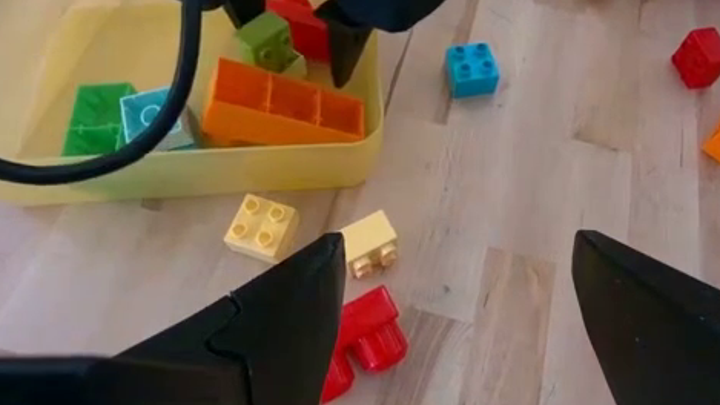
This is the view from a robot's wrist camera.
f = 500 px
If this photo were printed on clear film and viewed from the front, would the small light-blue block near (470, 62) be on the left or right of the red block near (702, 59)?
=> Left.
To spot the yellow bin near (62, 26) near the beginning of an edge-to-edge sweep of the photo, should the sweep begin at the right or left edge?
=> Left.
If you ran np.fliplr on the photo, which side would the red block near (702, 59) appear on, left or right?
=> Left.
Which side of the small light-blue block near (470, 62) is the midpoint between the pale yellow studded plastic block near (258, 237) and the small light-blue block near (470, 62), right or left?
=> Left.
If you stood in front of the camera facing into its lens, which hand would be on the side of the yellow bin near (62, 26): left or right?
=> Right.
